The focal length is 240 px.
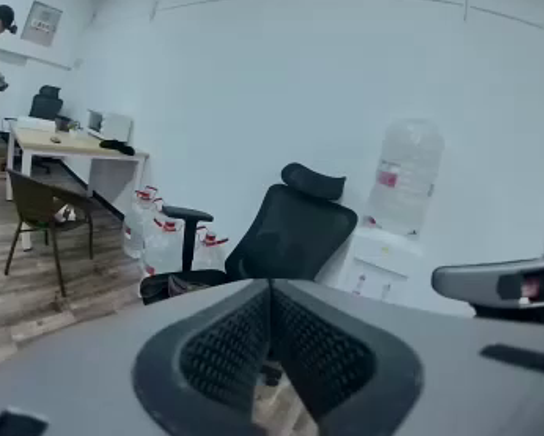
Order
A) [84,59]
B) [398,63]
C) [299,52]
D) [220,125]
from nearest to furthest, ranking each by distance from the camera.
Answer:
[398,63] < [299,52] < [220,125] < [84,59]

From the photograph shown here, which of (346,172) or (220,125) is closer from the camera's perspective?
(346,172)

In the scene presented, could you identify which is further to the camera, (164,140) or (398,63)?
(164,140)

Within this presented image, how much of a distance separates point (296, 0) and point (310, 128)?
2.885 feet

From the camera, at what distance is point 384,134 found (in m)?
1.07

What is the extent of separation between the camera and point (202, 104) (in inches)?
58.99

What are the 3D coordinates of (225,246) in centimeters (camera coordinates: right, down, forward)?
(-27.3, 17.2, 141.7)

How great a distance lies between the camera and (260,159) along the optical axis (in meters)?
1.37

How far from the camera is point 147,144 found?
1.80 metres

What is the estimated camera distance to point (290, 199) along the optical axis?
1290 mm

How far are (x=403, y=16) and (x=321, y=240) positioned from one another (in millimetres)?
1276

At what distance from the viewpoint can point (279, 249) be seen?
117.0cm

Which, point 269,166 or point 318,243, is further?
point 269,166

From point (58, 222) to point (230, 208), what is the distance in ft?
3.39

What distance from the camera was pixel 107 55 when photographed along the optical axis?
198.8 cm

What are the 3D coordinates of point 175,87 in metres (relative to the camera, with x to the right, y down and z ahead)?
(-0.778, -1.004, 1.588)

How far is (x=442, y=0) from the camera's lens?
0.77 m

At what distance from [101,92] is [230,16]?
185.4 centimetres

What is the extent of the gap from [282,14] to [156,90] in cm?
122.1

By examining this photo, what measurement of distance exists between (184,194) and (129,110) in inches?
43.20

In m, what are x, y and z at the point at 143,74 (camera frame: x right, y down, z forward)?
(-1.202, -1.265, 1.735)

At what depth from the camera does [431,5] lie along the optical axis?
0.80 m

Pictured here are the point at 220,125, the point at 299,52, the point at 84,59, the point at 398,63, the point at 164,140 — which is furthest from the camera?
the point at 84,59
